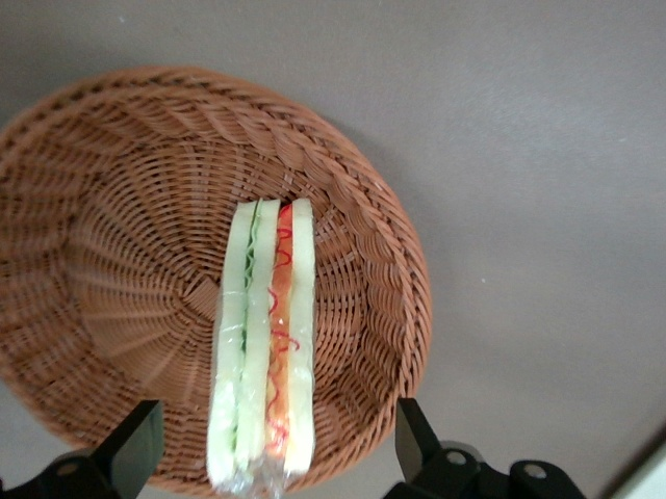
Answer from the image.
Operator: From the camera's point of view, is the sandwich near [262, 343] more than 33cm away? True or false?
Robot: false
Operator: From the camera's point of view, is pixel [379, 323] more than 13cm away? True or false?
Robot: true
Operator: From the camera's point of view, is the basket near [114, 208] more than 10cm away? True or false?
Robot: true
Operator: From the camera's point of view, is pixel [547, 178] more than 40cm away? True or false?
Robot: false
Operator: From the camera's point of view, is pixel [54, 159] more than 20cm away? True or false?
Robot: true
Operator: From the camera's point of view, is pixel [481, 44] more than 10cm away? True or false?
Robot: true
